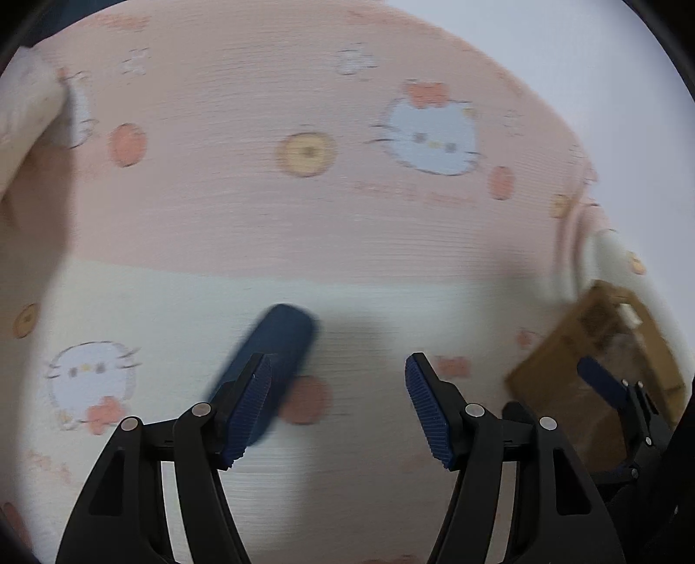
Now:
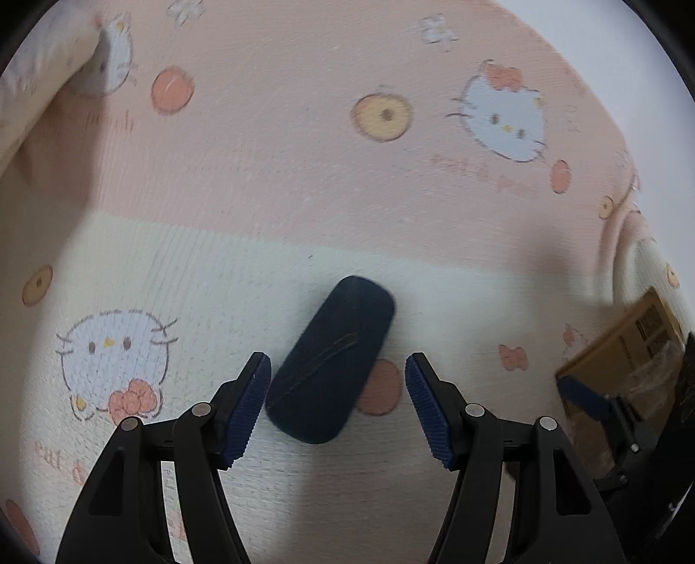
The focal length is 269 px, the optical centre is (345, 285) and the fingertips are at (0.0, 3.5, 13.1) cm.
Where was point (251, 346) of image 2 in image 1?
[198, 368]
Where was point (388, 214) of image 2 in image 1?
[317, 244]
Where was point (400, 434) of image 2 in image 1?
[327, 441]
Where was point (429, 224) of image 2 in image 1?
[359, 248]
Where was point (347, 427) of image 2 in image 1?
[275, 435]
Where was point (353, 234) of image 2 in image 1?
[286, 265]
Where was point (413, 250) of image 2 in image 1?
[344, 274]
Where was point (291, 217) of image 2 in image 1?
[232, 254]
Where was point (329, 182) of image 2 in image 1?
[263, 220]
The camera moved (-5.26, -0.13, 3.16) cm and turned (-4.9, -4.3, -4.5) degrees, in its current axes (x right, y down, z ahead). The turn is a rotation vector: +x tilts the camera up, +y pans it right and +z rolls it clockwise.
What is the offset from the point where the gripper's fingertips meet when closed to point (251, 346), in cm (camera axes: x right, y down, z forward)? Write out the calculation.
Same point in image 1: (198, 368)
Lens distortion: too large to triangulate
Depth by eye ≈ 20.2 cm
Right of the camera ≈ -7.5 cm
Down from the camera ≈ 4.9 cm
Offset = (right, down, depth) - fingertips = (-7.5, 4.9, 20.2) - (0.0, 3.5, 13.1) = (-7.5, 1.4, 7.1) cm
Between the fingers? no
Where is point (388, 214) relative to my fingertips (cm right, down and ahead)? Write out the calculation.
Same point in image 1: (317, 244)
Lens distortion: small
With the camera's turn undone = (317, 244) rotated by (4.9, 4.3, 4.5) degrees = (341, 219)
Parallax in x = 341 - 388 = -47 px
Pixels from centre = 341 - 345 = -4 px
Depth = (focal length · move right - pixels from centre · move ahead) / parallax = (269 · (-5.26) - (-4) · 3.16) / (-47) = (-1414.94 - (-12.64)) / (-47) = -1402.3 / (-47) = 29.8 cm
Right of the camera ≈ 4.9 cm
Down from the camera ≈ -8.1 cm
Offset = (right, down, depth) - fingertips = (4.9, -8.1, 29.8) - (0.0, 3.5, 13.1) = (4.9, -11.6, 16.7) cm
Between the fingers? no
